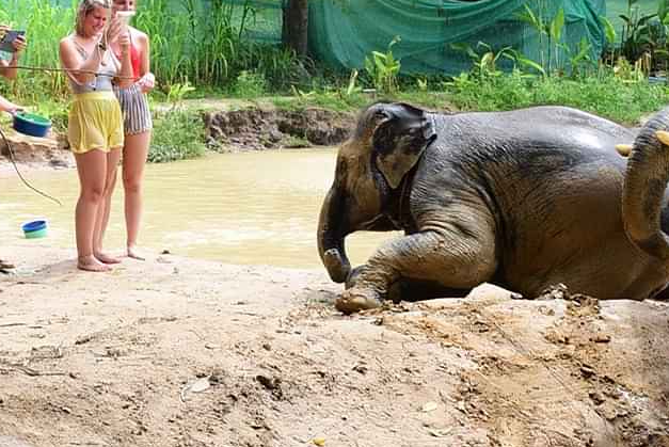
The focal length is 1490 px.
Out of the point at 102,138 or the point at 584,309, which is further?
the point at 102,138

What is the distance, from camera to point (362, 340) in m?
5.30

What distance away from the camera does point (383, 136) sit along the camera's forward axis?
23.6ft

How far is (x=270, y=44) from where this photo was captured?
82.5 feet

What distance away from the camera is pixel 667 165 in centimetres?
483

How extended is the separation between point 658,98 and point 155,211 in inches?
434

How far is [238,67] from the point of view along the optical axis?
2415 centimetres

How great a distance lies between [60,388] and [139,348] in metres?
0.59

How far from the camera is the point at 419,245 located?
22.3 feet

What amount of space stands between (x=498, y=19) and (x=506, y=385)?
21097 mm

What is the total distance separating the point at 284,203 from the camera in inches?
581

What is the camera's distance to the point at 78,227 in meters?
9.51

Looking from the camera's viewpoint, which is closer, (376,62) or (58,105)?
(58,105)

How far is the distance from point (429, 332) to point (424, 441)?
737 mm

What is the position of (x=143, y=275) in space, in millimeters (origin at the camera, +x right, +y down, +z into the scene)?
(-1185, 324, 9320)

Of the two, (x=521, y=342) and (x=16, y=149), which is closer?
(x=521, y=342)

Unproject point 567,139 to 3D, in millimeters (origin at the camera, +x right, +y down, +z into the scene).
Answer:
(1097, -397, 6975)

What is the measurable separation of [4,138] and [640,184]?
213 cm

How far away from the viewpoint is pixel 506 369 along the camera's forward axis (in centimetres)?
524

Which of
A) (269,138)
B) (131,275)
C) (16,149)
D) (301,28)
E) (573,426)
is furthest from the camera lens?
(301,28)

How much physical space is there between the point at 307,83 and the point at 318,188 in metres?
8.34

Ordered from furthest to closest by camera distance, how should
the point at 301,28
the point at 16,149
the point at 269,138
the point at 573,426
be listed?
1. the point at 301,28
2. the point at 269,138
3. the point at 16,149
4. the point at 573,426

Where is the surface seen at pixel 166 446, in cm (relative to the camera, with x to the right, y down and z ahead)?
(-48, 64, 430)
